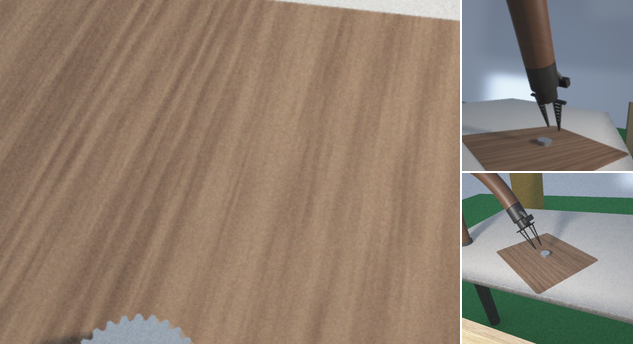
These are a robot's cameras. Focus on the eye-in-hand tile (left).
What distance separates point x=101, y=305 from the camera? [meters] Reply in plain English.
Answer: It's roughly 0.201 meters from the lens.
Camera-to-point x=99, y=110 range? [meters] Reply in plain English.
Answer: About 0.253 meters.
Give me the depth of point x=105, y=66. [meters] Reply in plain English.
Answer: 0.269 meters or so.
